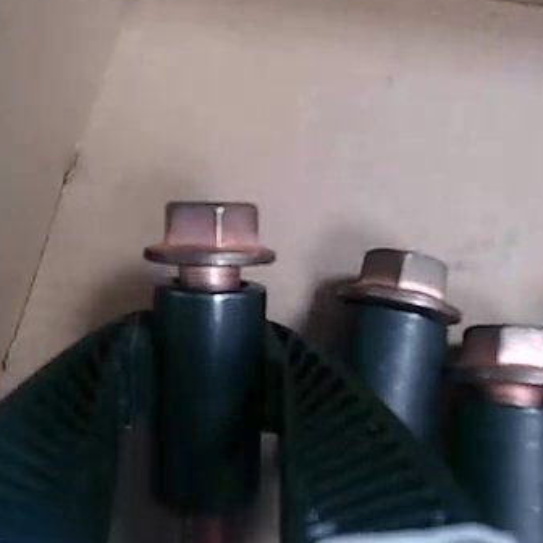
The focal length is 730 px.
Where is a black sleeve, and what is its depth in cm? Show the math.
Pixel: (206, 404)
Edge pixels: (208, 291), (208, 514)
Size in the image = 514 - 291 = 223 px
Physical size ≈ 3.6 cm
Distance = focal length · physical size / size in the image = 730 · 3.6 / 223 = 11.8 cm
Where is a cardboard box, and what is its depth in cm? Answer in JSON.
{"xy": [25, 186], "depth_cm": 14.8}
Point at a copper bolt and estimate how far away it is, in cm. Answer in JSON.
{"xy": [209, 235], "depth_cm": 12.4}
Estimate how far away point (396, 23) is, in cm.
16.4
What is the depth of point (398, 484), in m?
0.09
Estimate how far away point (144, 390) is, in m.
0.12
